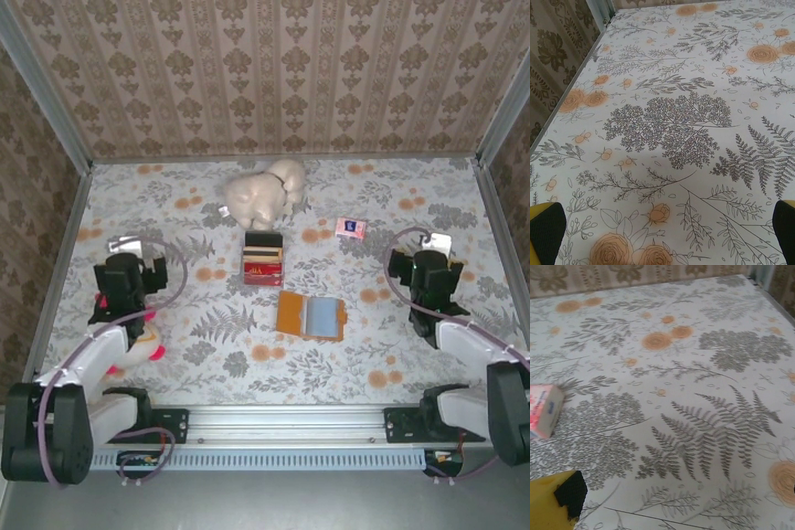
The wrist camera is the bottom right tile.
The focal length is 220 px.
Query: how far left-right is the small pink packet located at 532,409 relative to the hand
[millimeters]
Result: left: 147 millimeters
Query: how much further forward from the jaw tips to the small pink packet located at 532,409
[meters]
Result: 0.109 meters
